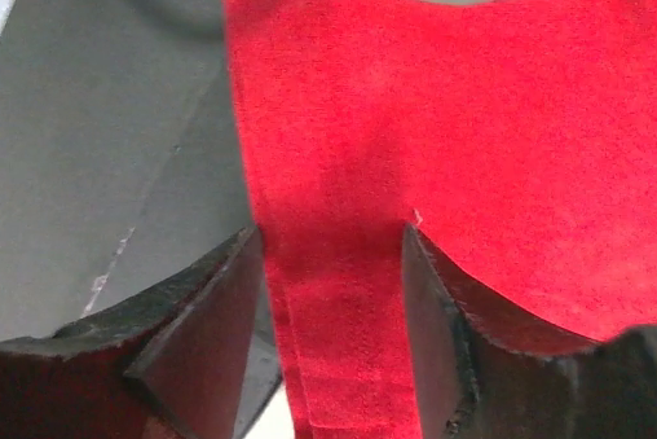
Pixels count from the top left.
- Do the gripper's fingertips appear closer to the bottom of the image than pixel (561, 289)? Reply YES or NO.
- NO
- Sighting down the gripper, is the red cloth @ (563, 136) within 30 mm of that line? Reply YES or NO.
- NO
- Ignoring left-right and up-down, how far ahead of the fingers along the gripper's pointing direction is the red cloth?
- 16 mm
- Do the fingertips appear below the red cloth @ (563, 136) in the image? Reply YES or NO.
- YES
